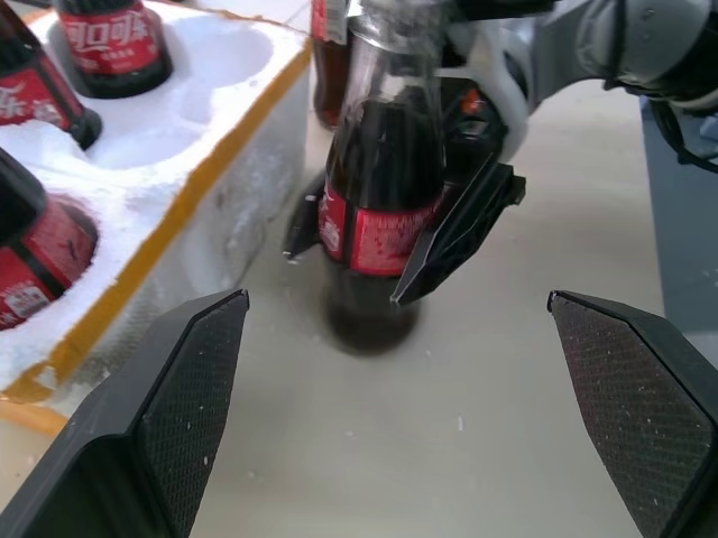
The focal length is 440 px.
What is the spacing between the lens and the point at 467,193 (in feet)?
0.587

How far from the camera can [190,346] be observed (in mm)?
71

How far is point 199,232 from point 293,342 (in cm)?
8.1

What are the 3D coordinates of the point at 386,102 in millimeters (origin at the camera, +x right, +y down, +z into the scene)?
(10, -57, 150)

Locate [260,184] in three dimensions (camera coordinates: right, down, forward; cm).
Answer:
(-5.8, -5.2, 26.4)

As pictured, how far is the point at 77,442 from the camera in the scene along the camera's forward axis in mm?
55

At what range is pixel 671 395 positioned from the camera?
0.063 meters

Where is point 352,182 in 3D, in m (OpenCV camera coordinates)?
(-0.002, -0.033, 0.167)

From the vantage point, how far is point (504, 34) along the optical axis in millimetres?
205

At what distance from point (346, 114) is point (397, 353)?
13.5 centimetres

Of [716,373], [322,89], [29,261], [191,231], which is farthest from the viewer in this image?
[322,89]

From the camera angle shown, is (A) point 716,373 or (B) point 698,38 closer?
(A) point 716,373

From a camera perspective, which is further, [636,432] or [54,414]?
[54,414]

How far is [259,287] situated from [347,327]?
62 millimetres

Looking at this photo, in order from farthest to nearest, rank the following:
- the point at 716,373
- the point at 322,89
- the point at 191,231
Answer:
1. the point at 322,89
2. the point at 191,231
3. the point at 716,373

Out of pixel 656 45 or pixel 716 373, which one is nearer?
pixel 716 373

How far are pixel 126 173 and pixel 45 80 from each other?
78 mm

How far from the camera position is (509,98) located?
0.195m

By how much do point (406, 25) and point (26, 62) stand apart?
18.7cm

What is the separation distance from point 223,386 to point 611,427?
72mm

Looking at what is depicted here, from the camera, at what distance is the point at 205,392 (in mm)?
76

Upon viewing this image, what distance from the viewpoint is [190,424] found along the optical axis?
0.229 ft

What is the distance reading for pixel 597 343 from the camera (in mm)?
84
